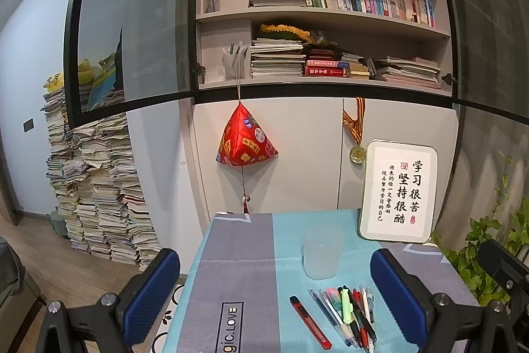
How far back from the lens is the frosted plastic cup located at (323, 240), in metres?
0.402 metres
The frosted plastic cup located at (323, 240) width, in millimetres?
73 millimetres
